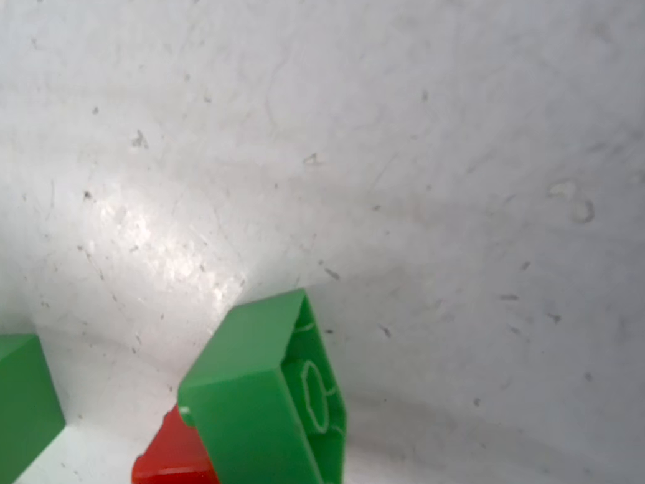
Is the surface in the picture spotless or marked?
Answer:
It is marked with many small scuffs and specks.
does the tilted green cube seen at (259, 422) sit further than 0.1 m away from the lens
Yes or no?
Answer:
no
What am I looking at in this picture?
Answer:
Two green toy-style blocks and part of a red object sit near the bottom left of a pale, scuffed surface.
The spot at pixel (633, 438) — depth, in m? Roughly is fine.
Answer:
0.10 m
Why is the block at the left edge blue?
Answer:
It isn't blue; it's green.
